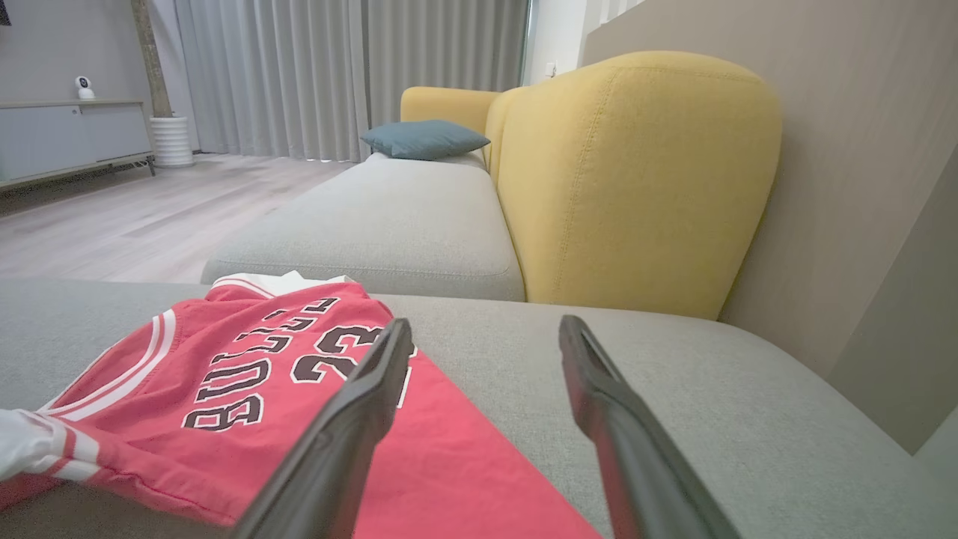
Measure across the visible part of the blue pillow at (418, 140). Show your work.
Actual size ≈ 53.5 cm
Endpoints: (369, 144), (483, 136)
Apparent size = √((483 - 369)² + (144 - 136)²) = 114 px
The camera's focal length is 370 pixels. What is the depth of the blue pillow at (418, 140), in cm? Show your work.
Depth = focal length × actual size / apparent size = 370 × 53.5 / 114 = 173.6 cm
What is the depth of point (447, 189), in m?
1.07
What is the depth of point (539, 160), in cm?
69.3
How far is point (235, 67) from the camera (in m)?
3.19
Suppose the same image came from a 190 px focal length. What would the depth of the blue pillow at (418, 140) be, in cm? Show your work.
Depth = focal length × actual size / apparent size = 190 × 53.5 / 114 = 89.2 cm
